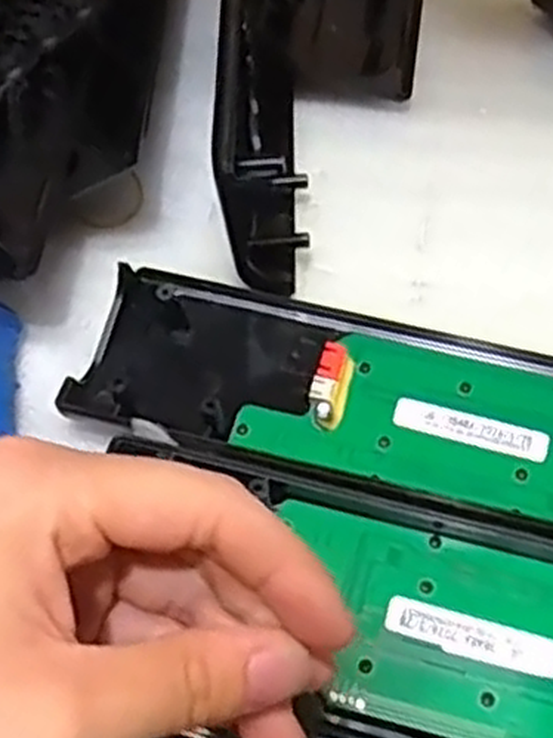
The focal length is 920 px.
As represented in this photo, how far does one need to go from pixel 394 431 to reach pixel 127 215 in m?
0.138

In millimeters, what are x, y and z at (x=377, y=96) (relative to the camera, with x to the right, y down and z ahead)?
(43, -116, 388)

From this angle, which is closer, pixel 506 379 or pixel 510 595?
pixel 510 595

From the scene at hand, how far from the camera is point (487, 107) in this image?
0.387 metres

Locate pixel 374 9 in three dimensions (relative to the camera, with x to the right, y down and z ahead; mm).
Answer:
(44, -163, 410)

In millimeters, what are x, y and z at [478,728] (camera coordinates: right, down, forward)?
(54, 96, 249)

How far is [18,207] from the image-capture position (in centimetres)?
32.7

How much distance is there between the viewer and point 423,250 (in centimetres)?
34.6

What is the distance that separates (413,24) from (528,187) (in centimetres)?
10.3

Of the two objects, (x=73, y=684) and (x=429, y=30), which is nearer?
(x=73, y=684)

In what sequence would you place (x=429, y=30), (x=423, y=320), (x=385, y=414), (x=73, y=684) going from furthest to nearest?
(x=429, y=30), (x=423, y=320), (x=385, y=414), (x=73, y=684)

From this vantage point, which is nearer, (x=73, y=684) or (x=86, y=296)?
(x=73, y=684)

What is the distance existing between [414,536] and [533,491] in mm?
40

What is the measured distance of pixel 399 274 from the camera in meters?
0.340

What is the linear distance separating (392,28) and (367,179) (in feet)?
0.286

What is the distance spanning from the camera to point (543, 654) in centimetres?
25.6

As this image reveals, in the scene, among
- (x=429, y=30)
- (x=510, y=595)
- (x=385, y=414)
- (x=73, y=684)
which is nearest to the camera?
(x=73, y=684)

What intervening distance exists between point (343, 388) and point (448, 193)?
0.109m

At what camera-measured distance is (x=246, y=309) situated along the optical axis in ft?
1.086

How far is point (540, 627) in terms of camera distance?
0.856 ft

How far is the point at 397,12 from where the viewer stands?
41.1 centimetres

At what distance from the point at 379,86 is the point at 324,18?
4.5 centimetres

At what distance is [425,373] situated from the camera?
0.305m
